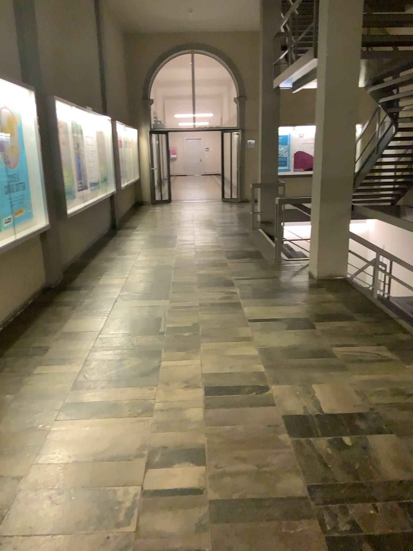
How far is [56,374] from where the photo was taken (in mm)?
3254

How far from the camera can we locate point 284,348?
3.61m

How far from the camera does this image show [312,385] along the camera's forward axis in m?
3.03

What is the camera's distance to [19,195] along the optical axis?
174 inches

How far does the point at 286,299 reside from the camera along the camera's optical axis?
4.77 metres

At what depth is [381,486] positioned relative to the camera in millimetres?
2096

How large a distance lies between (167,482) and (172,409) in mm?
659

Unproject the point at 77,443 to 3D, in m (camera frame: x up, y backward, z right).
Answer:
(-0.94, -2.46, -0.69)

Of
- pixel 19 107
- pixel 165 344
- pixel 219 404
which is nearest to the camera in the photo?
pixel 219 404

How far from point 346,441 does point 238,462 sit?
1.99 ft

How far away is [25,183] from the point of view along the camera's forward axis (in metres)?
4.48

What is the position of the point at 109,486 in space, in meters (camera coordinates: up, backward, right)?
(-1.01, -2.13, -0.45)

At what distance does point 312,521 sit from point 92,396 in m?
1.59

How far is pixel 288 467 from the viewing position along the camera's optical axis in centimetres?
223

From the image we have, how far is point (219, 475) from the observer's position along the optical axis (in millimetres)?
2182

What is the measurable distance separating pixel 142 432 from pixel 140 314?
1940 mm

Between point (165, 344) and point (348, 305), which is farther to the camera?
point (348, 305)

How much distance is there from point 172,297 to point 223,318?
0.82 metres

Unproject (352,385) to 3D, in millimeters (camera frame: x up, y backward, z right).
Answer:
(-766, -3018, 974)

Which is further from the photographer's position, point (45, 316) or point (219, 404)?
point (45, 316)

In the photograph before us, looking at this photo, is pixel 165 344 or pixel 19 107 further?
pixel 19 107

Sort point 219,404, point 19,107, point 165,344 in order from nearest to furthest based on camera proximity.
point 219,404 < point 165,344 < point 19,107

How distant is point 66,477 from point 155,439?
19.6 inches
